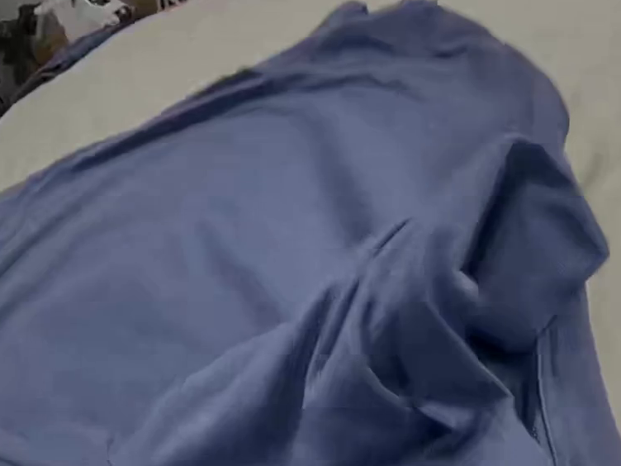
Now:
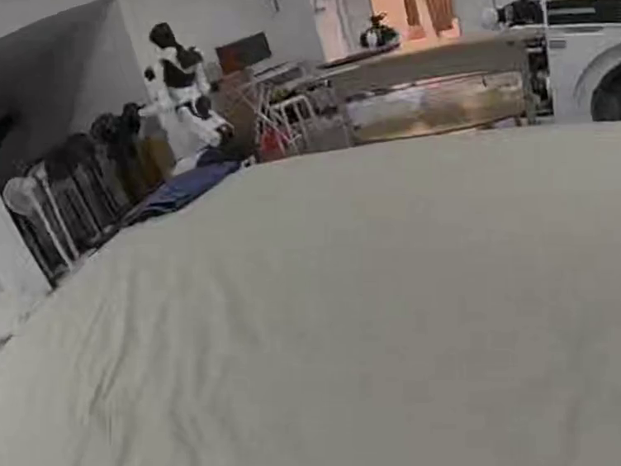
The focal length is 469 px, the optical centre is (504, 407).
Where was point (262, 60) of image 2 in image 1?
out of view
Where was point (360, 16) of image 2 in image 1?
out of view
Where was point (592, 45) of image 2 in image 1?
out of view
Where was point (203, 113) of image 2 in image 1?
out of view
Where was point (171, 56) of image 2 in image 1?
out of view
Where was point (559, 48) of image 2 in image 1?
out of view
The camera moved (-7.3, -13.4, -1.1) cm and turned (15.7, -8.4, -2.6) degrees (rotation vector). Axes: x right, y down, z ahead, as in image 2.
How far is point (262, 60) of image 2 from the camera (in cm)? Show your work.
In image 1: out of view, so can't triangulate
Estimated depth ≈ 402.9 cm
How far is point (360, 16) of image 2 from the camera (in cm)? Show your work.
In image 1: out of view, so can't triangulate
Estimated depth ≈ 459.1 cm
